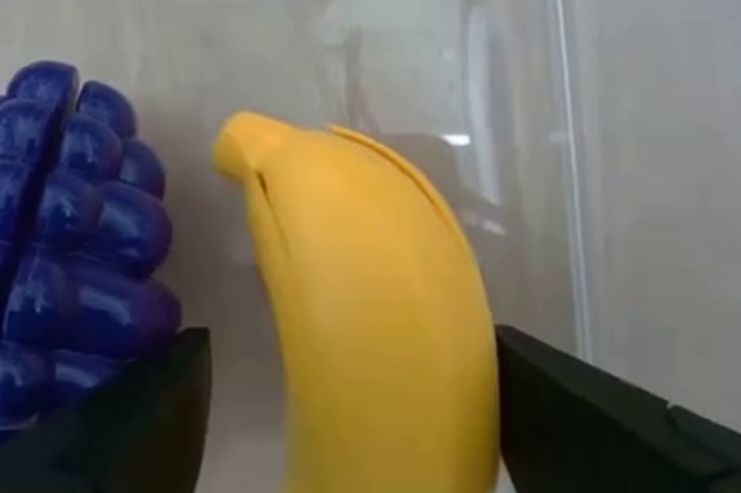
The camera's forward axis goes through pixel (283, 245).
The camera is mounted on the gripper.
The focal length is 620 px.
**Give the 3D coordinates of the banana relative to the camera origin, in inches, with the axis convention x right, y down, z forward.**
(0.5, 0.5, 3.4)

